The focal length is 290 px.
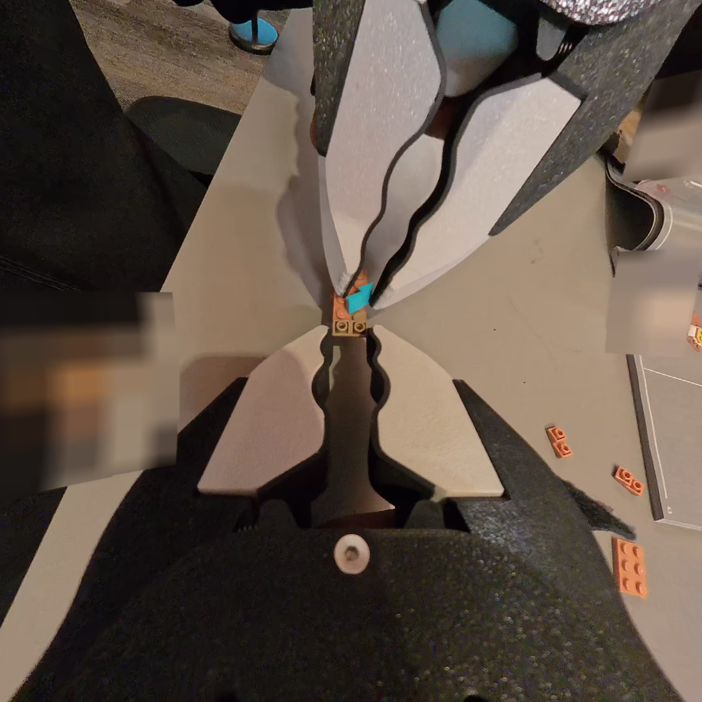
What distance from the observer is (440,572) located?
0.156 feet

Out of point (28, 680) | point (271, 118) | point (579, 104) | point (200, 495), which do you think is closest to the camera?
point (28, 680)

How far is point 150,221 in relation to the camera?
0.20m

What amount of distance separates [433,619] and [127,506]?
6.0 cm

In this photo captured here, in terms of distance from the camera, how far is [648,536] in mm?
166

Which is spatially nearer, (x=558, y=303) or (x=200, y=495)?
(x=200, y=495)

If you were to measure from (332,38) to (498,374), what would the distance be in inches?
6.64

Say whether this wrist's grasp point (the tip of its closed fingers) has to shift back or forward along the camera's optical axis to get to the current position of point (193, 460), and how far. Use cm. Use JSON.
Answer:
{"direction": "back", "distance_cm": 7.5}

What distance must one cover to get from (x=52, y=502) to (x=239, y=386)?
0.14 metres

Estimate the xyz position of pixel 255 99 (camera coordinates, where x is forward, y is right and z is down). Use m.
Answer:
(0.205, -0.067, -0.175)

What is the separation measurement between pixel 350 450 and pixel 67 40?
25.4 cm

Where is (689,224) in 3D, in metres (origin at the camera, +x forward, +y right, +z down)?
(0.212, 0.243, -0.091)

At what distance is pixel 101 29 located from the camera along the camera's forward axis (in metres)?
1.24

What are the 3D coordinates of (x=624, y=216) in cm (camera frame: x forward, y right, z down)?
(25.9, 24.0, -11.8)

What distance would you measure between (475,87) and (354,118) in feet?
0.16

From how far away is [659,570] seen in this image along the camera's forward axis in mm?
161

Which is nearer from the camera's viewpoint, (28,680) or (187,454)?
(28,680)

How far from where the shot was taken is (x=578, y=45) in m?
0.08

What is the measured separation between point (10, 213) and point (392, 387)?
17.8cm

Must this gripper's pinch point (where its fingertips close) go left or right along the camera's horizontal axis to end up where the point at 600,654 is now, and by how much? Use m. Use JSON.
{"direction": "right", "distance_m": 0.034}

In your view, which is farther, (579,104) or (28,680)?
(579,104)

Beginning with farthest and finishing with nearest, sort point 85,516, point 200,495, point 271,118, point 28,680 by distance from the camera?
1. point 271,118
2. point 85,516
3. point 200,495
4. point 28,680

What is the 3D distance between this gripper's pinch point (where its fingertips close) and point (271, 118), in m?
0.17

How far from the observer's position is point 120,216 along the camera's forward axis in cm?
17.6

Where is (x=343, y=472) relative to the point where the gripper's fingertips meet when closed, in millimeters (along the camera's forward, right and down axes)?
(-2, -3, 68)

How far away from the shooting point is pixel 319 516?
13.4cm

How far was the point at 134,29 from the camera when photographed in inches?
50.44
